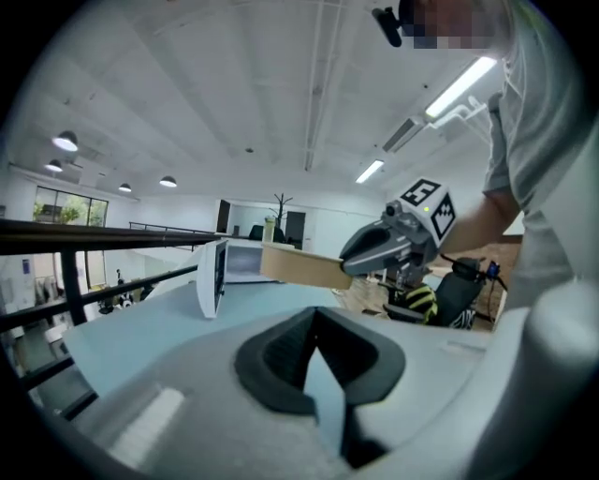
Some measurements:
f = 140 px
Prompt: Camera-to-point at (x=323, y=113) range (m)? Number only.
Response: 2.25

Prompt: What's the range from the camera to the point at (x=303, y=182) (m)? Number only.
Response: 4.73

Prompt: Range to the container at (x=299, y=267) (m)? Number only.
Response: 0.19

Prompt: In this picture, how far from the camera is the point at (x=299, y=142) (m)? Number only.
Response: 3.56

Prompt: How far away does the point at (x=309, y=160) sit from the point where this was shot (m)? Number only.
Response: 4.17

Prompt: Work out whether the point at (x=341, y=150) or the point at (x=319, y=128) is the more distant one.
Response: point at (x=341, y=150)

